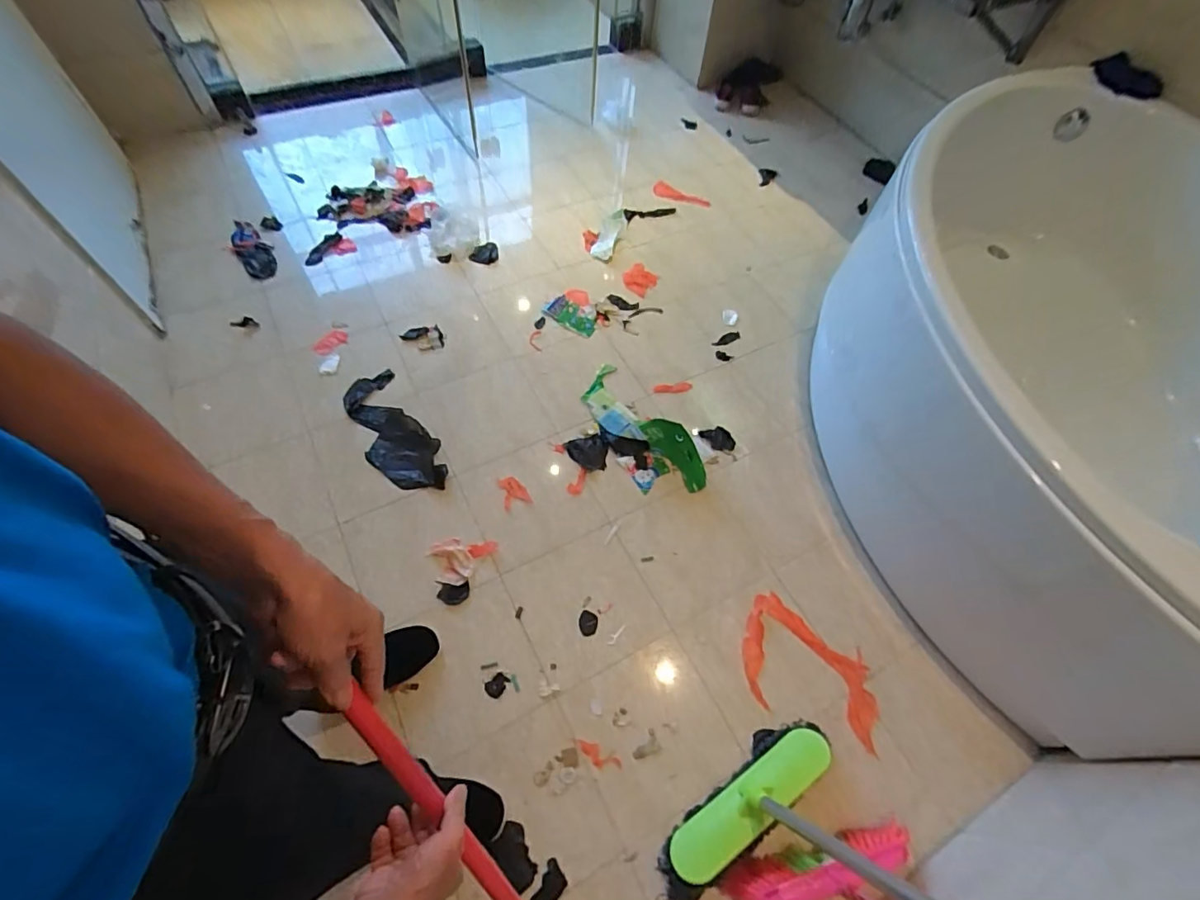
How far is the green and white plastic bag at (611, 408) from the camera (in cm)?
143.8
